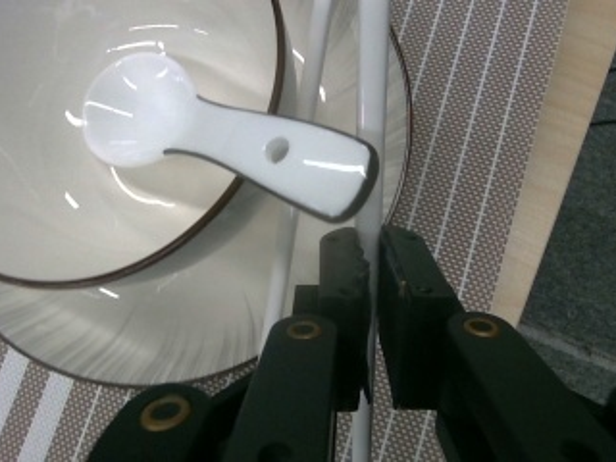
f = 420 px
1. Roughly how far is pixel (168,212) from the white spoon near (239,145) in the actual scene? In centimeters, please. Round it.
around 8 cm
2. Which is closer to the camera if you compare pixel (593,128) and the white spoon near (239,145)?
the white spoon near (239,145)
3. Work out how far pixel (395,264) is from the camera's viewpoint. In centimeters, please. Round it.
around 8 cm
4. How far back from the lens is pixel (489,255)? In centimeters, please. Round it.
around 16 cm
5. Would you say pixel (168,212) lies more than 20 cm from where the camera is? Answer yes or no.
no
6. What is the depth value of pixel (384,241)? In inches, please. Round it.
around 4 in
